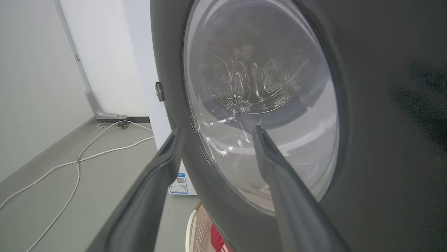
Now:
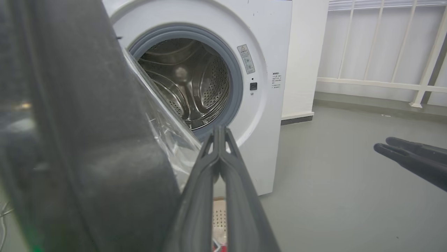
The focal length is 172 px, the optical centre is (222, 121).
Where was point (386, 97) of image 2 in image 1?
out of view
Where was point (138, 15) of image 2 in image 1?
out of view
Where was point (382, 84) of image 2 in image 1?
out of view
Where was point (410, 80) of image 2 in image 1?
out of view
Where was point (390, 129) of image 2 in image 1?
out of view
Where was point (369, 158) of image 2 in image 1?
out of view
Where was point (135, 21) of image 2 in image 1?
out of view
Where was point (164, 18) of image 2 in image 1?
out of view
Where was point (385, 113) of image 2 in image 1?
out of view
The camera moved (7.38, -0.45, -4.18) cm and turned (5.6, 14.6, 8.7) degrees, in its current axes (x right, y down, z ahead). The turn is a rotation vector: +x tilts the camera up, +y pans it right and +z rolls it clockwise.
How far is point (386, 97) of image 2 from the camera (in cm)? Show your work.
In image 1: out of view, so can't triangulate
Depth by eye: about 147.7 cm
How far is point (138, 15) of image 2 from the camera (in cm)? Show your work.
In image 1: out of view, so can't triangulate
Depth by eye: about 38.6 cm
